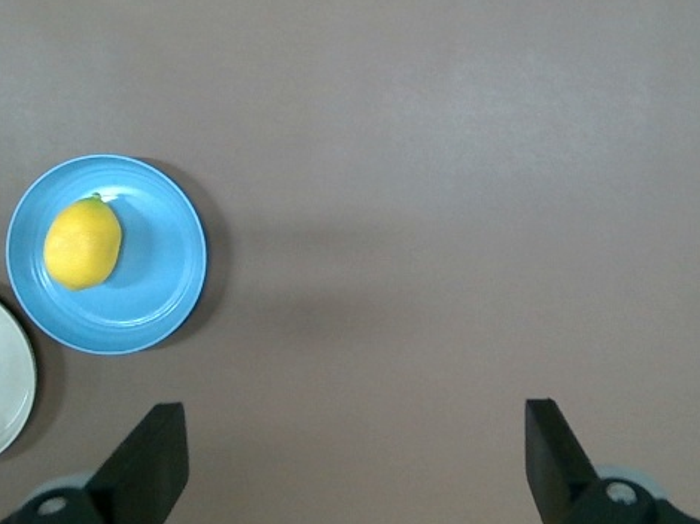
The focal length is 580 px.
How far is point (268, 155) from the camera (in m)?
0.575
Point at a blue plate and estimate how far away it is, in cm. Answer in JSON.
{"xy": [118, 316], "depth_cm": 57.5}
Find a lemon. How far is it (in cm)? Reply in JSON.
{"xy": [82, 244], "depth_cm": 52.2}
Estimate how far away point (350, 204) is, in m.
0.575
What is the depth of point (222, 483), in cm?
58.9
